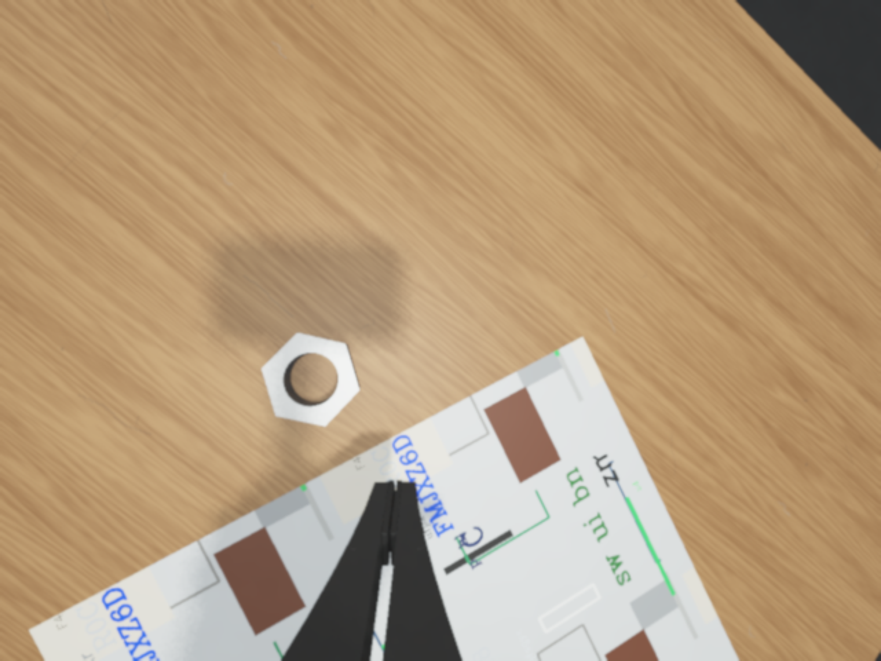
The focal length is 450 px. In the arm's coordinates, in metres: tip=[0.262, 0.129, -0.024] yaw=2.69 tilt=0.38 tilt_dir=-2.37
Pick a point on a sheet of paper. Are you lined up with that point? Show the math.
Sheet of paper: at (500, 530)
Going straight down, the gripper lands at: (388, 450)
Error right in the picture ≈ 0.059 m
Error up in the picture ≈ -0.044 m
Picture right, in the arm's axes = (cos(yaw), sin(yaw)) = (cos(2.69), sin(2.69)) = (-0.900, 0.436)
Picture up, in the arm's axes = (-sin(yaw), cos(yaw)) = (-0.436, -0.900)
Move = error right · picture right + error up · picture up = 0.059 · (-0.900, 0.436) + (-0.044) · (-0.436, -0.900) = (-0.034, 0.065) m
Target = tip + move = (0.262, 0.129) + (-0.034, 0.065) = (0.228, 0.194) m
Length of the move = √((-0.034)² + 0.065²) = 0.073 m
Lined up (within 0.02 m)? 0.073 ≥ 0.02, so no
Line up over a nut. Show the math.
Nut: at (287, 391)
Going straight down, the gripper lands at: (388, 450)
Error right in the picture ≈ -0.047 m
Error up in the picture ≈ 0.032 m
Picture right, in the arm's axes = (cos(yaw), sin(yaw)) = (cos(2.69), sin(2.69)) = (-0.900, 0.436)
Picture up, in the arm's axes = (-sin(yaw), cos(yaw)) = (-0.436, -0.900)
Move = error right · picture right + error up · picture up = -0.047 · (-0.900, 0.436) + 0.032 · (-0.436, -0.900) = (0.028, -0.049) m
Target = tip + move = (0.262, 0.129) + (0.028, -0.049) = (0.290, 0.080) m
Length of the move = √(0.028² + (-0.049)²) = 0.056 m
Lined up already (within 0.02 m)? 0.056 ≥ 0.02, so no
